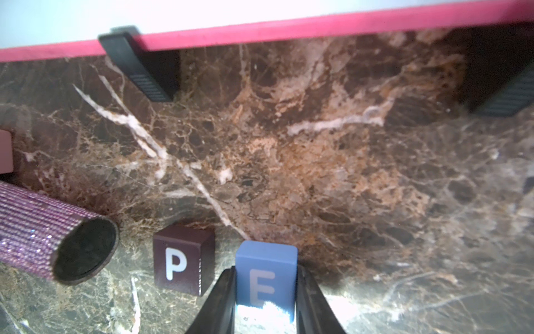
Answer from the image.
Q1. Which way does the block @ (184, 246) slide in the picture if it's pulled toward the glittery purple tube, right or left?
A1. Left

Q2. Between the claim that the glittery purple tube is further left than the block @ (184, 246) and the claim that the block @ (184, 246) is further left than the glittery purple tube, which is correct, the second claim or the first claim?
A2. The first claim

